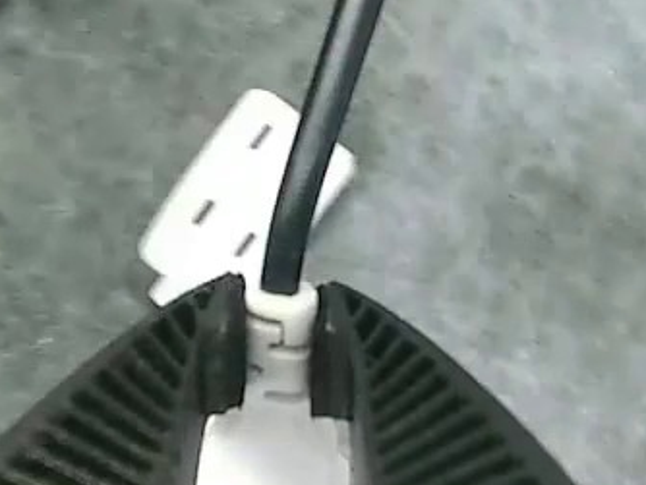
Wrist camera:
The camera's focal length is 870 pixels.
Between the socket near column 244, row 194 and the plug near column 269, row 468, the one that comes first in depth is the plug.
The estimated depth of the spot at column 275, row 64 from the camera is 8.5 in.
The spot at column 184, row 455 is at a depth of 4.0 in.
The segment joining the plug near column 269, row 468 and the socket near column 244, row 194 has a length of 3.1 in.
